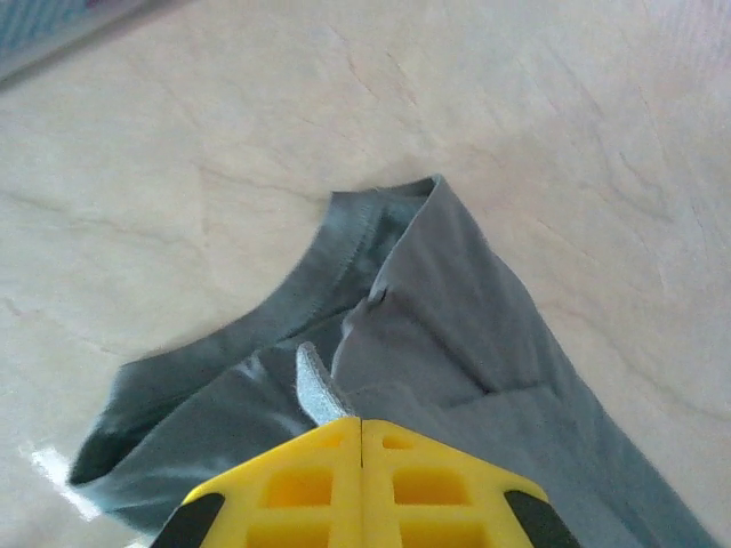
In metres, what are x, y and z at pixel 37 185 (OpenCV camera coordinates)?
(-0.175, -0.049, 0.241)

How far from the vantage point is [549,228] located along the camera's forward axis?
31.9cm

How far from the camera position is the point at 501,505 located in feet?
0.195

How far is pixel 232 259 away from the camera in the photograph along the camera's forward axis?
0.854 feet

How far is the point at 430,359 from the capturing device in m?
0.263

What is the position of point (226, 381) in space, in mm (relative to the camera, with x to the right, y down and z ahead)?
(-71, 57, 240)

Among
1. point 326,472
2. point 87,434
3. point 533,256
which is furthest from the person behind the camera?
point 533,256

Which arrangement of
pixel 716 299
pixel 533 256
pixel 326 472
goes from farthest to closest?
pixel 716 299, pixel 533 256, pixel 326 472

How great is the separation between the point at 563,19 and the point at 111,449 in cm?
42.9

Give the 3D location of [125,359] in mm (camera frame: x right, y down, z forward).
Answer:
(-125, 45, 238)

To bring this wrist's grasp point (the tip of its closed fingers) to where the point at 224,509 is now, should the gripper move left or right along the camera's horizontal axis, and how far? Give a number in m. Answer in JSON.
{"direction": "left", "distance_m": 0.019}

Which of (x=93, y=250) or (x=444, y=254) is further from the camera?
(x=444, y=254)

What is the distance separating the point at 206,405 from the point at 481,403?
15.7cm

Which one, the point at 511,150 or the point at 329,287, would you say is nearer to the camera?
the point at 329,287

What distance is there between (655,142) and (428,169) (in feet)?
0.666

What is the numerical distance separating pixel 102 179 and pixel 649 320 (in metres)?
0.377

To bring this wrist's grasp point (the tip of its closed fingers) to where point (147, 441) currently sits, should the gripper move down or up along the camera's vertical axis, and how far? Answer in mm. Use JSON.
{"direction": "down", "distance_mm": 45}

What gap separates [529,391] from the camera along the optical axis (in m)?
0.283

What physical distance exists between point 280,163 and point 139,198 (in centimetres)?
8.3

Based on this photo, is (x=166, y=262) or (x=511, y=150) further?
(x=511, y=150)

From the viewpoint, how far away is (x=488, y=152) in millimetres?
316

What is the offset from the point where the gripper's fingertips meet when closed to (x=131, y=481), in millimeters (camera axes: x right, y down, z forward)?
(-107, 61, 115)

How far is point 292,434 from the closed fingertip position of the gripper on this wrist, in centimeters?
16.1

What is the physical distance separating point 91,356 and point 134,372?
2.4 centimetres

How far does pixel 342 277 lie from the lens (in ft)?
0.898

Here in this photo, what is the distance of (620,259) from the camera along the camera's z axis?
0.331 m

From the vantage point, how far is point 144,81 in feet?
0.866
